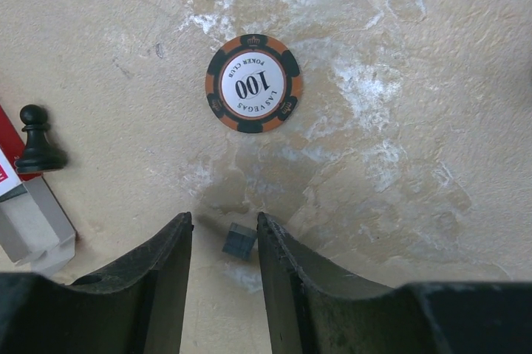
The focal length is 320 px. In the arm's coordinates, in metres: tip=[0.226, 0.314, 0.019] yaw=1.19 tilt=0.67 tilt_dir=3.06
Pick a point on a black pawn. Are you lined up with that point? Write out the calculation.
Black pawn: at (43, 158)
Spot straight below the gripper: (225, 232)
Offset right in the picture ≈ -0.082 m
Offset up in the picture ≈ 0.036 m
Picture right, in the arm's axes = (cos(yaw), sin(yaw)) = (cos(1.19), sin(1.19)) = (0.372, 0.928)
Picture up, in the arm's axes = (-sin(yaw), cos(yaw)) = (-0.928, 0.372)
Move = offset right × picture right + offset up × picture up = -0.082 × (0.372, 0.928) + 0.036 × (-0.928, 0.372) = (-0.064, -0.063) m
New position = tip + move = (0.226, 0.314) + (-0.064, -0.063) = (0.162, 0.251) m
Length of the move = √((-0.064)² + (-0.063)²) = 0.090 m
Lined up (within 0.02 m)? 0.090 ≥ 0.02, so no
